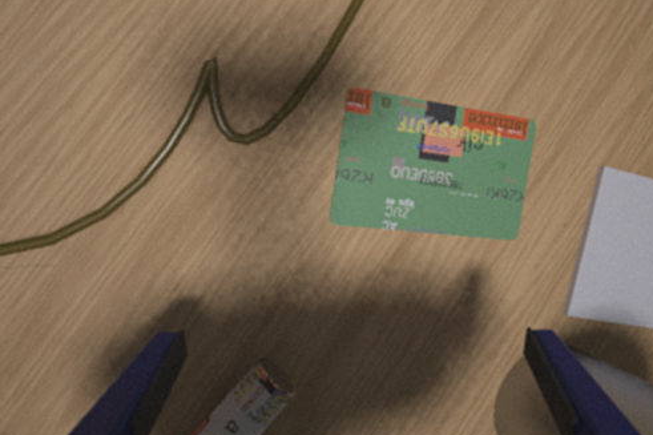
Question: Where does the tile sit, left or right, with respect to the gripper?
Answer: Right

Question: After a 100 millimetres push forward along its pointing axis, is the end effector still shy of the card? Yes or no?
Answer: No

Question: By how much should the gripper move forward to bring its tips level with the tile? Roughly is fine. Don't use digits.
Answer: Seventy-five millimetres

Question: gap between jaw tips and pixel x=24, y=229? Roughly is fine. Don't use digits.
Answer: One hundred fifteen millimetres

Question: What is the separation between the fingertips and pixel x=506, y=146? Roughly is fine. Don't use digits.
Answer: One hundred five millimetres

